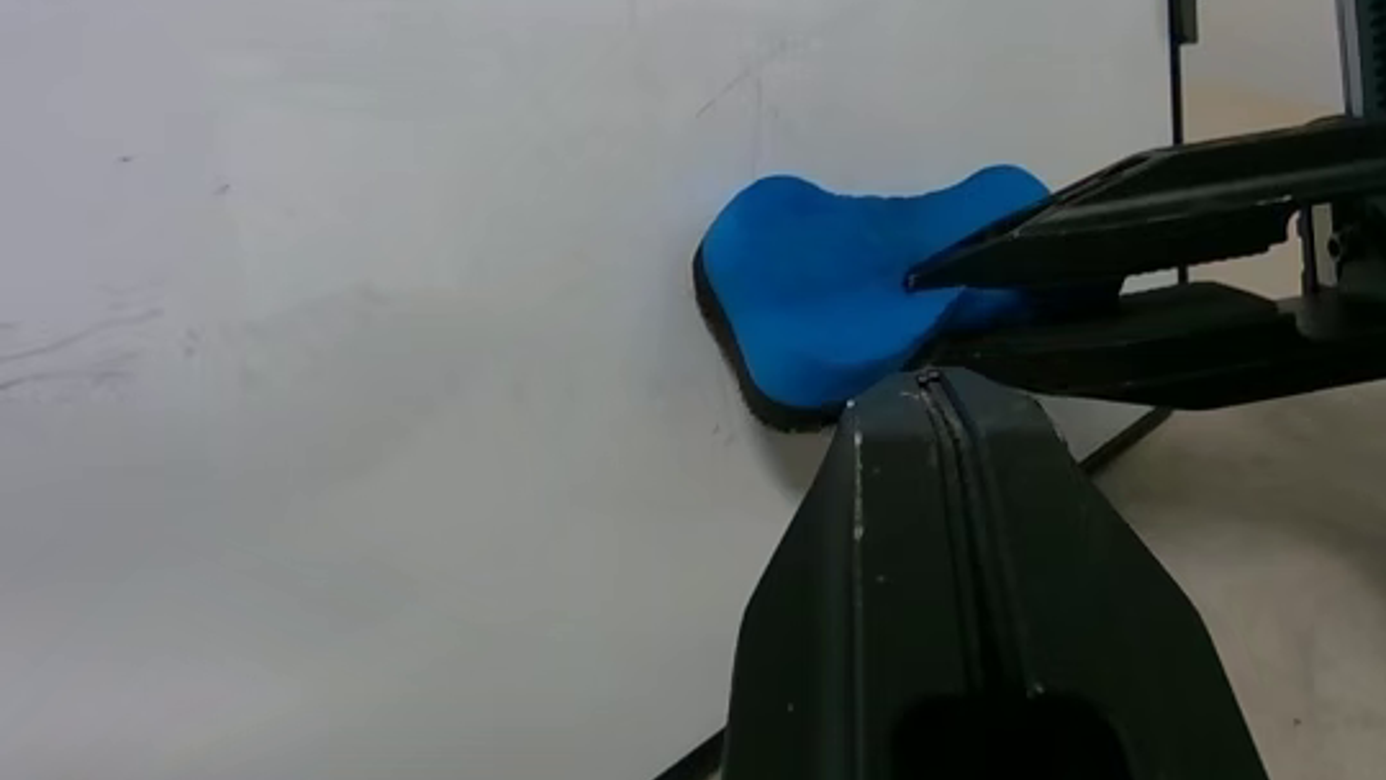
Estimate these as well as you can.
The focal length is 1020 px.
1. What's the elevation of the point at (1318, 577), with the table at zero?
Its height is 0 mm.
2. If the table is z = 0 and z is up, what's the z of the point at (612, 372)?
It's 72 mm up.
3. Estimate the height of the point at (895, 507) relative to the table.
It's 98 mm up.
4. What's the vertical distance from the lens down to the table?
The camera is at 142 mm.
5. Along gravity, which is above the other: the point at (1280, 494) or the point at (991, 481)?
It's the point at (991, 481).
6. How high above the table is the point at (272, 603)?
Its height is 63 mm.
